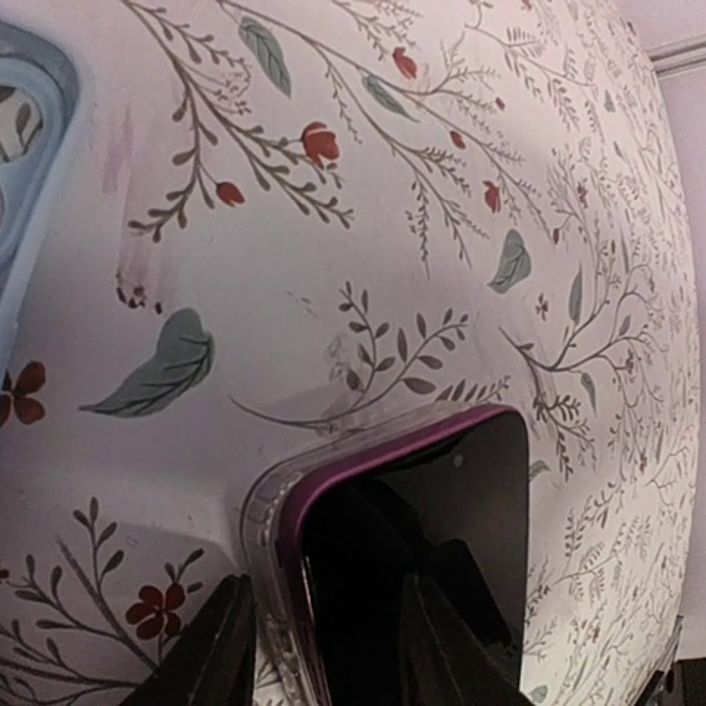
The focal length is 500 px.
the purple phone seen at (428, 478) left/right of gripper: right
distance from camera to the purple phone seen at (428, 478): 104 mm
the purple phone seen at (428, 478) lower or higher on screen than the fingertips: higher
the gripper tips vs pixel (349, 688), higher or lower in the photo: higher
